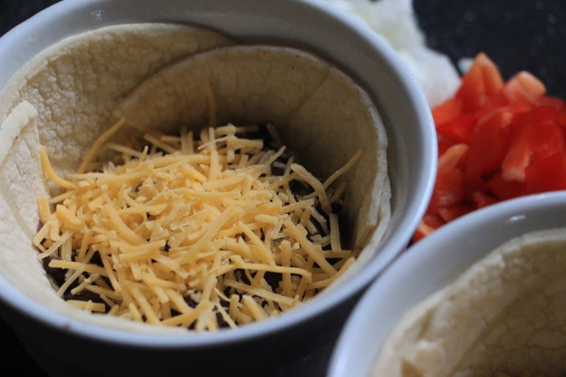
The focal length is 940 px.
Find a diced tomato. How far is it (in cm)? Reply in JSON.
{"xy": [489, 144], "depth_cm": 25.5}
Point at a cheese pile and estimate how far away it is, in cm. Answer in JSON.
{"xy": [192, 229], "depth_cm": 20.1}
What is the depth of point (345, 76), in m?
0.22
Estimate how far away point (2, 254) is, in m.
0.19
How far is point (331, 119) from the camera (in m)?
0.23
